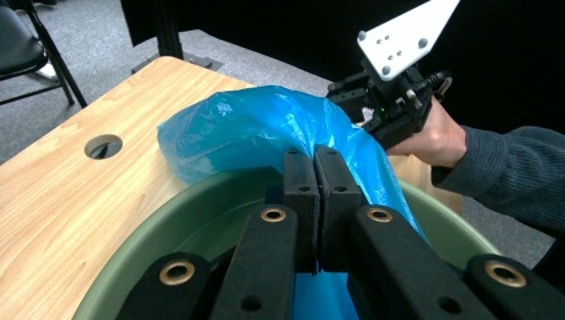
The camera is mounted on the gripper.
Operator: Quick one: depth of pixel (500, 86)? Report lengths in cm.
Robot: The camera is 106.1 centimetres from pixel (500, 86).
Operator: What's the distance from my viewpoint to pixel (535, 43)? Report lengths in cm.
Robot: Estimated at 93.4 centimetres.
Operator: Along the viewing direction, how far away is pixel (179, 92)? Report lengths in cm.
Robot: Somewhere near 51.5 centimetres.
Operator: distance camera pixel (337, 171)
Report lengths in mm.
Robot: Looks like 92 millimetres.
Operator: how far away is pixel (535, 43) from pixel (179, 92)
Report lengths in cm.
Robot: I get 111.9 centimetres.
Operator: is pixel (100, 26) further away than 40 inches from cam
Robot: Yes
